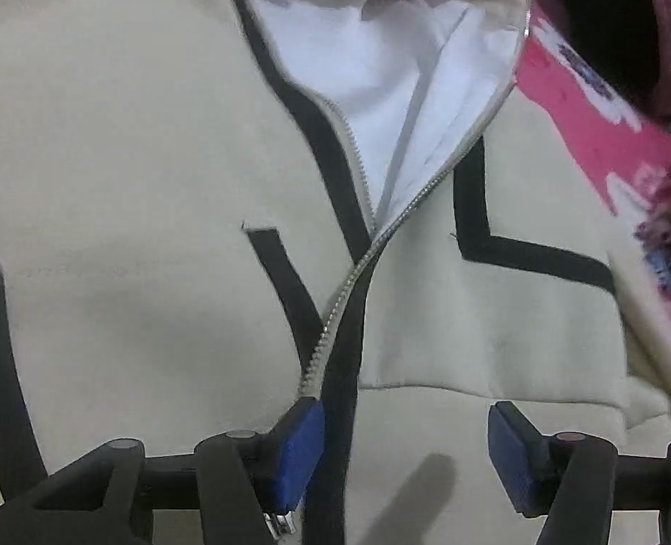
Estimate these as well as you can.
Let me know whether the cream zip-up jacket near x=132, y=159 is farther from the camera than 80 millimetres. yes
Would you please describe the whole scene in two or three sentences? A cream jacket with black stripes and a partly open zip fills most of the view, with a white lining showing at the opening. Brightly patterned pink fabric is visible at the right. Two dark gripper fingers with blue pads reach in from the bottom edge.
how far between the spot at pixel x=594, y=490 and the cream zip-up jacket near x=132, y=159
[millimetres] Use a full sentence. The estimated distance from the cream zip-up jacket near x=132, y=159 to the spot at pixel x=594, y=490 is 169 millimetres.
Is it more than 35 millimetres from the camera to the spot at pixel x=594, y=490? yes
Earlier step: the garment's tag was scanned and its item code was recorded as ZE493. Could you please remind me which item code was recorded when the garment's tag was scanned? Item code ZE493
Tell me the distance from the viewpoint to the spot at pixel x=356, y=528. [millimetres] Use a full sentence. The spot at pixel x=356, y=528 is at a depth of 145 millimetres.
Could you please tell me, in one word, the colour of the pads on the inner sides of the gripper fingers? Blue
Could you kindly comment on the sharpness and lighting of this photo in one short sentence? The photo is slightly soft and grainy, with rather dim lighting.
